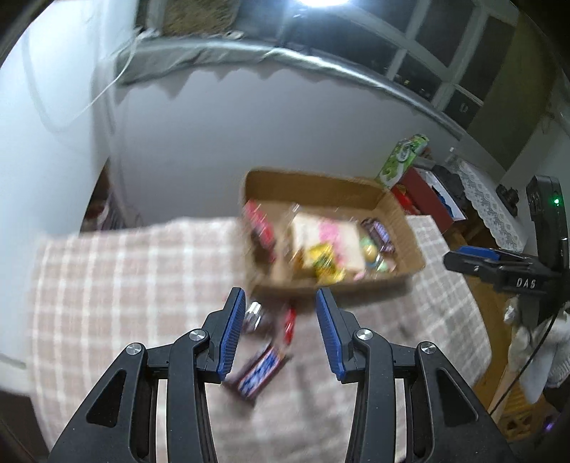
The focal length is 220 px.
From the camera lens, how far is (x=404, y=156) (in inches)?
31.10

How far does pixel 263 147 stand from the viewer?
681mm

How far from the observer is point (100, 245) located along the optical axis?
0.742 ft

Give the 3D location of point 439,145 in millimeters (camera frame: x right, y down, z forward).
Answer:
(827, -477, 853)

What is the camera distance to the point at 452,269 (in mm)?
157

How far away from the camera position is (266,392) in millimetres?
189

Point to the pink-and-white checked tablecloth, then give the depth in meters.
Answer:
(106,285), 0.203 meters

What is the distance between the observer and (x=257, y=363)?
19.0 centimetres

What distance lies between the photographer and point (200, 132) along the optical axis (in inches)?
22.34

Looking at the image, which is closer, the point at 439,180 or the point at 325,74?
the point at 325,74

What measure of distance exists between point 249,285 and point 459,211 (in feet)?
3.159

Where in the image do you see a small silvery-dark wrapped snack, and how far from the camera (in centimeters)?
(254, 315), 21.9 centimeters

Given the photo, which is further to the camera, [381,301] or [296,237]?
[381,301]

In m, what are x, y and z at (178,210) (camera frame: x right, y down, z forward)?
(-0.401, -0.105, 0.791)

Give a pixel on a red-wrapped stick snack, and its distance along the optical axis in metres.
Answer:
[290,324], 0.230 metres

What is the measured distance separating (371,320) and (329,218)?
6.85 inches

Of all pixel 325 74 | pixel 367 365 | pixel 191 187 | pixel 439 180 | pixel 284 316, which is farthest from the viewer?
pixel 439 180

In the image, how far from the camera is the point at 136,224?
0.771m

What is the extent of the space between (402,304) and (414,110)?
797mm

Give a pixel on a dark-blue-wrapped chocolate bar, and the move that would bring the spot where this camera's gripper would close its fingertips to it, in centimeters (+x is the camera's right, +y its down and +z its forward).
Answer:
(259, 373), offset (-2.0, 10.0, 5.5)

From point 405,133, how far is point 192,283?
37.85 inches
